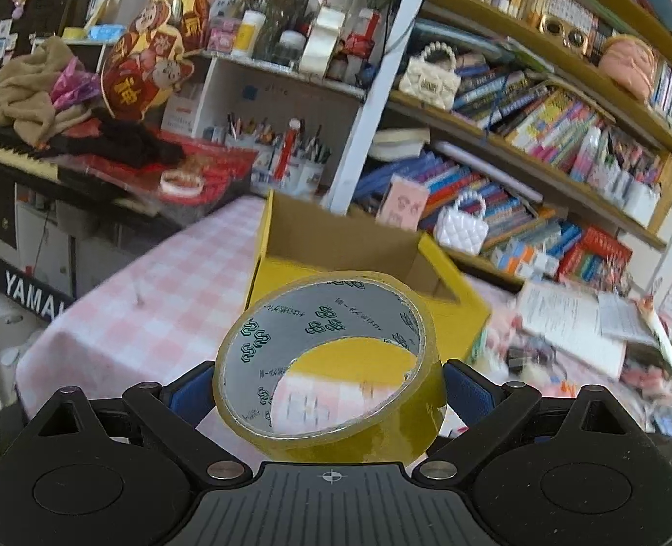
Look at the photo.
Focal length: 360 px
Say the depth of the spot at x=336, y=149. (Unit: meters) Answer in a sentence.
Seen from the camera, the spot at x=336, y=149 lies at a depth of 0.974 meters.
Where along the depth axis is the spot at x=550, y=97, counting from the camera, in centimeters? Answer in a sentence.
The z-distance from the camera to the spot at x=550, y=97 is 70.1 centimeters.
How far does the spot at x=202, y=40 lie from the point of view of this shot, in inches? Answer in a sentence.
Relative to the camera, the spot at x=202, y=40 sits at a depth of 28.0 inches.
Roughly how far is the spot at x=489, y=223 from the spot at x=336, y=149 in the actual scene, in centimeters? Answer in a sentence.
The real-world distance between the spot at x=489, y=223 and the spot at x=336, y=149 is approximately 45.9 centimeters.
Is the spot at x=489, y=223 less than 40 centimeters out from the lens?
No.
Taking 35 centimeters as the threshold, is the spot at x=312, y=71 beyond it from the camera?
Yes.
